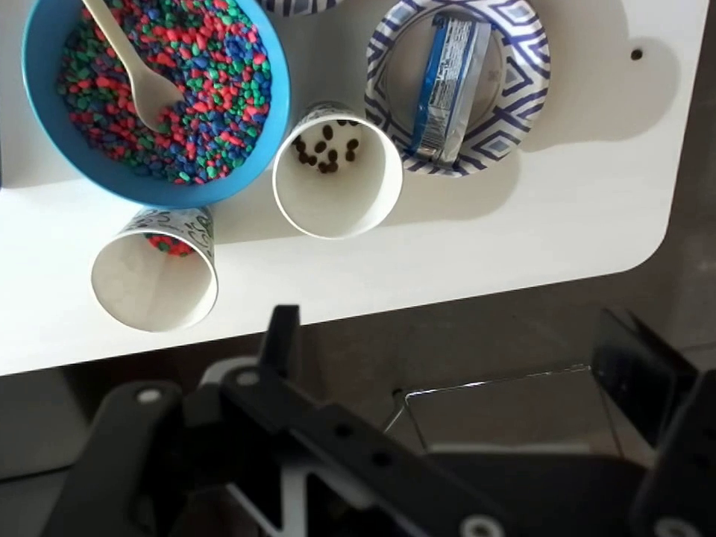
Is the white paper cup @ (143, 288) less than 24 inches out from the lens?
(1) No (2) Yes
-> 2
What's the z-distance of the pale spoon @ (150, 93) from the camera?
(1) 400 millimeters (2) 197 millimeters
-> 1
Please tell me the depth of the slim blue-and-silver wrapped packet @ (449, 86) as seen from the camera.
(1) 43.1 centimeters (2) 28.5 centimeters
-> 1
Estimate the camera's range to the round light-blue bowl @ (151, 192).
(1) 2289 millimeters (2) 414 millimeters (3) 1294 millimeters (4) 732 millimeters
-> 2
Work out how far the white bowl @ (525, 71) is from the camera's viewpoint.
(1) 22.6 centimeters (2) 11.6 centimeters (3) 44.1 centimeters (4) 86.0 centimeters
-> 3
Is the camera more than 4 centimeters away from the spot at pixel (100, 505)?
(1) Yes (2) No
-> 1
